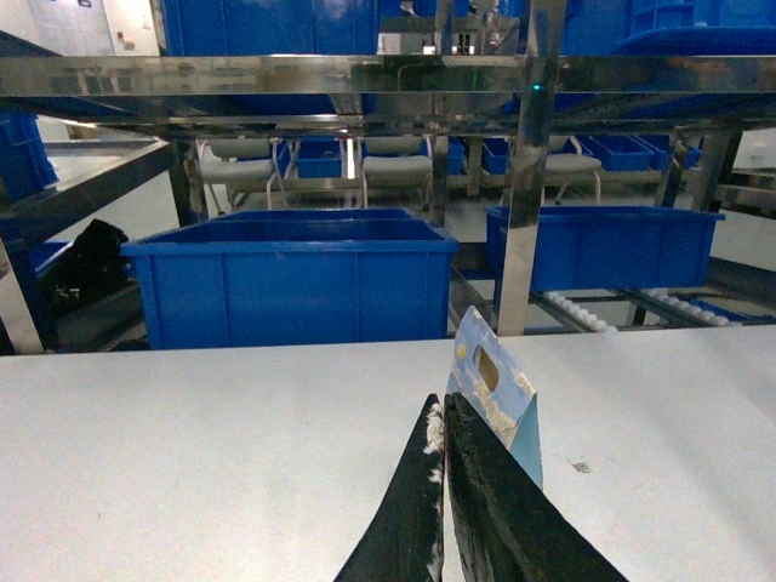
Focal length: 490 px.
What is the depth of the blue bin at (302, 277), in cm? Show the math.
True size ~ 43.7 cm
Opposite edges: (139, 283), (448, 272)
Size in the image = sqrt((448 - 139)**2 + (283 - 272)**2) = 309 px
Depth = focal length * true size / size in the image = 490 * 43.7 / 309 = 69.3 cm
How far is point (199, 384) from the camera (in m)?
0.580
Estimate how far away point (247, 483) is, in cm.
44.6
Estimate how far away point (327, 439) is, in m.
0.500
